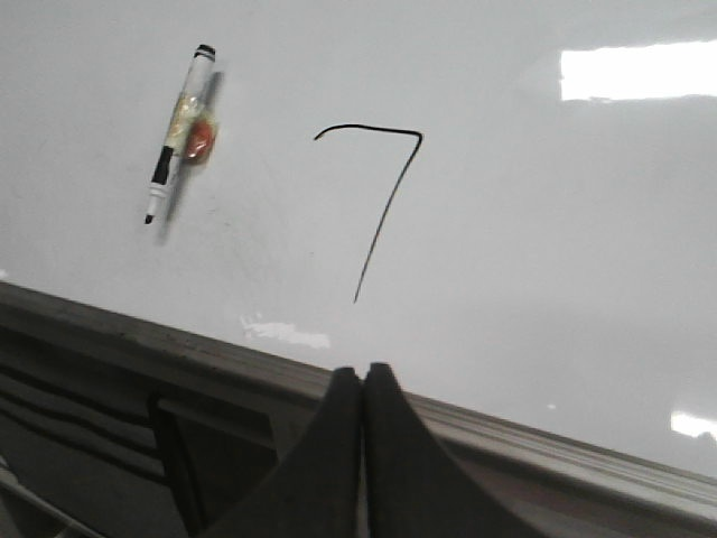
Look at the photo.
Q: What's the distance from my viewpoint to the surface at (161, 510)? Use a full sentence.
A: Measured from the camera, the surface at (161, 510) is 623 millimetres away.
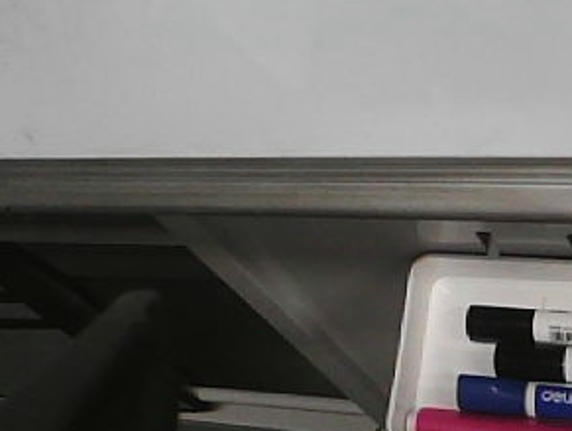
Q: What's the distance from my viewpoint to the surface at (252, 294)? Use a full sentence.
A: Measured from the camera, the surface at (252, 294) is 536 millimetres away.
